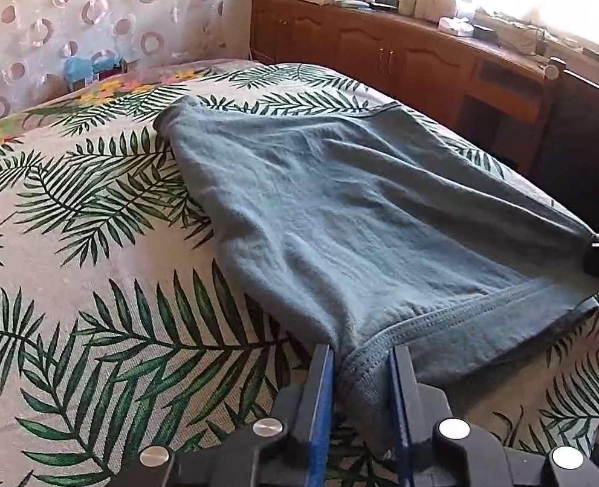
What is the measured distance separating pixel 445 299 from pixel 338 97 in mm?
297

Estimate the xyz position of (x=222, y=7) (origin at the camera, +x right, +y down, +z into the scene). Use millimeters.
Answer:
(-476, -1290, 1733)

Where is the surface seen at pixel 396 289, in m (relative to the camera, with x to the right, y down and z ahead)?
(0.040, 0.019, 0.149)

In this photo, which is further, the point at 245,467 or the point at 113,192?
the point at 113,192

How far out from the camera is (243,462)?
0.065 m

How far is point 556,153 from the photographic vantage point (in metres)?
0.609

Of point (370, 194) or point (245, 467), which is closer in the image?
point (245, 467)

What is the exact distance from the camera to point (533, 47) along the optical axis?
1091 mm

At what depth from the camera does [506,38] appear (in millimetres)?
1172

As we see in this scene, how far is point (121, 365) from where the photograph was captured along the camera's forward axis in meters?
0.147

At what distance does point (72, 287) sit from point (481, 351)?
202 mm

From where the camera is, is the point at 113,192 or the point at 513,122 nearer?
the point at 113,192

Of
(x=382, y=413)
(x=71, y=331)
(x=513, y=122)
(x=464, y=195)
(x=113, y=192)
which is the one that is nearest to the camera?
(x=382, y=413)

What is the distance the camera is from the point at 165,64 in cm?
174.8

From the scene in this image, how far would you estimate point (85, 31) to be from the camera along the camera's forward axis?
1.412 m

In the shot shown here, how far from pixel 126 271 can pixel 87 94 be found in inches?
47.30

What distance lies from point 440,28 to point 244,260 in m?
1.420

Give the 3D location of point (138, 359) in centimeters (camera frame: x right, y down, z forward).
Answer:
(-7.4, 4.9, 15.0)

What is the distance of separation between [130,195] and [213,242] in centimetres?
8.1

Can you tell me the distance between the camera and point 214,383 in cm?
14.5

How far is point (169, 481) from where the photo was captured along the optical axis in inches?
2.38

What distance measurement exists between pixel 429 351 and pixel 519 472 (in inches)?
2.61

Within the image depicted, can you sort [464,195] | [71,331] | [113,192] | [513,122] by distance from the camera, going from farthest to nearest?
[513,122], [113,192], [464,195], [71,331]
